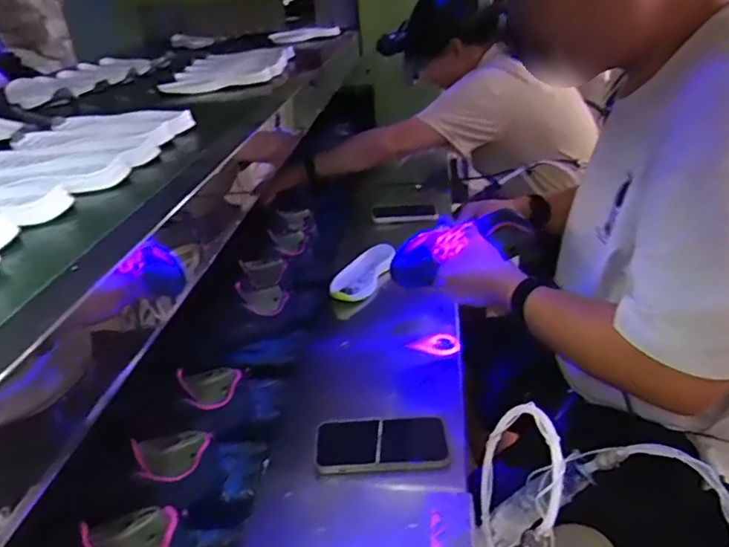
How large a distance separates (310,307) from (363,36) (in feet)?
3.93

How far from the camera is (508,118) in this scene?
1260mm

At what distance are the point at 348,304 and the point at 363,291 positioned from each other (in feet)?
0.12

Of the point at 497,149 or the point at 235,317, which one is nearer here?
the point at 235,317

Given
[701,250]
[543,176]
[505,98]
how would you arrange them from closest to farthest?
[701,250] → [505,98] → [543,176]

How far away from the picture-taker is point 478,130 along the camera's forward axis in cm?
135.2

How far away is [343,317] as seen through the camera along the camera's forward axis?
107.3cm

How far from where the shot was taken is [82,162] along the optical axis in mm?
726

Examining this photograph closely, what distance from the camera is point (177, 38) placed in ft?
6.27

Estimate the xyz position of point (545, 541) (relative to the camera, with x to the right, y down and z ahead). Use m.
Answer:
(0.121, 0.180, 0.398)

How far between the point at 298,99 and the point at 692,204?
1472mm

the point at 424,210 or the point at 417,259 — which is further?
the point at 424,210

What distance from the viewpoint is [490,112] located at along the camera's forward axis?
4.196 ft

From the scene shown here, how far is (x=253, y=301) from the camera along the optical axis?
1037 millimetres

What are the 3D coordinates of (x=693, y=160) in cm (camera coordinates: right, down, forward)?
(31.2, -10.7, 56.1)

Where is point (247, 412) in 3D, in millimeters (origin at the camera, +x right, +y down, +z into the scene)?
(-172, 203, 869)

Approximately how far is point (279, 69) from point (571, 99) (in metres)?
0.63

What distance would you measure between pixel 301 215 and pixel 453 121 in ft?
1.38

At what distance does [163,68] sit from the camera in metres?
1.42

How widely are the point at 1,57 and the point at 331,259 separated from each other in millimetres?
1193

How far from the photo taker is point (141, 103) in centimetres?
119.7

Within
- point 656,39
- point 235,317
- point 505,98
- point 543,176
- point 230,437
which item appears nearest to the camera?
point 656,39
